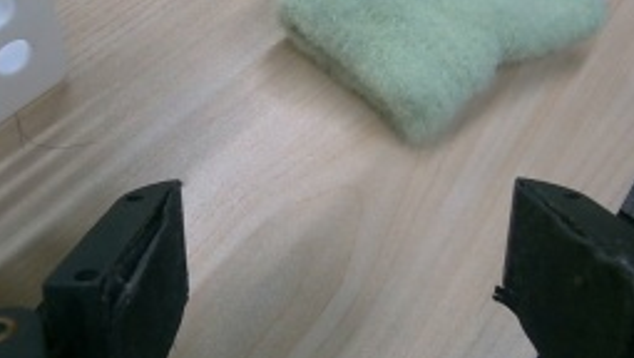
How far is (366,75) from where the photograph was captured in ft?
0.493

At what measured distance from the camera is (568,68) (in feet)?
0.606

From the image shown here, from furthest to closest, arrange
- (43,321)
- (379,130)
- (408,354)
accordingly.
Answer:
(379,130) > (408,354) > (43,321)

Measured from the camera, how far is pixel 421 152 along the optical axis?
157 mm

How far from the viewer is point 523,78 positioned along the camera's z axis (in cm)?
17.8

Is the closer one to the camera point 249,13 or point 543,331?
point 543,331

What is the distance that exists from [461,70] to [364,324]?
74mm

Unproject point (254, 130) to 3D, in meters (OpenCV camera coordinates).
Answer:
(-0.017, -0.013, 0.148)

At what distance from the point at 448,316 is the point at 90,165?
98 mm

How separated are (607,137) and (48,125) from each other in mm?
167

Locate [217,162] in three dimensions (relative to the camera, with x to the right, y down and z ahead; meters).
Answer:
(-0.026, -0.004, 0.142)

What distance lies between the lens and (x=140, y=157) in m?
0.137

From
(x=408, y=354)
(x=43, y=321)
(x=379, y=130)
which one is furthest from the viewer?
(x=379, y=130)

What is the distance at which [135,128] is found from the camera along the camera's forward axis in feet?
0.461

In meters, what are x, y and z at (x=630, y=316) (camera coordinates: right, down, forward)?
(0.038, 0.017, 0.066)

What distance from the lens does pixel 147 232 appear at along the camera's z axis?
3.17 inches

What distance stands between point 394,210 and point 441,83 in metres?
0.037

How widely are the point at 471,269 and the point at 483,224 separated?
1.4cm

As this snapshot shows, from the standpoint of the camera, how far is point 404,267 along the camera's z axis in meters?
0.141

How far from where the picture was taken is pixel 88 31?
150 millimetres

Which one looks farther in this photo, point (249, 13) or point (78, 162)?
point (249, 13)

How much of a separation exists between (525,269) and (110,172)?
0.098 metres

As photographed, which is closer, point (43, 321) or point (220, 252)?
point (43, 321)
